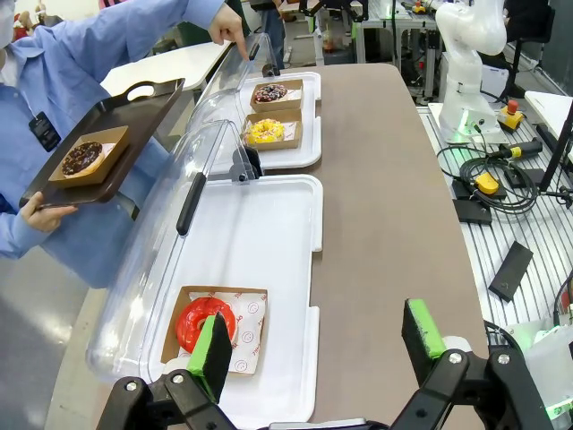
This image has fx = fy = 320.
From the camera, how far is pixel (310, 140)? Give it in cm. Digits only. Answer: 76.1
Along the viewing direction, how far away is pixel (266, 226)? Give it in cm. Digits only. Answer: 57.0
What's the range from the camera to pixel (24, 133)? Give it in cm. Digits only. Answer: 45.5
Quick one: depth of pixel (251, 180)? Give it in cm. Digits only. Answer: 64.8
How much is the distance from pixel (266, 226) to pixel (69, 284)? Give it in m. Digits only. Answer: 1.571
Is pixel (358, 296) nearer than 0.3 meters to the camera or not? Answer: No
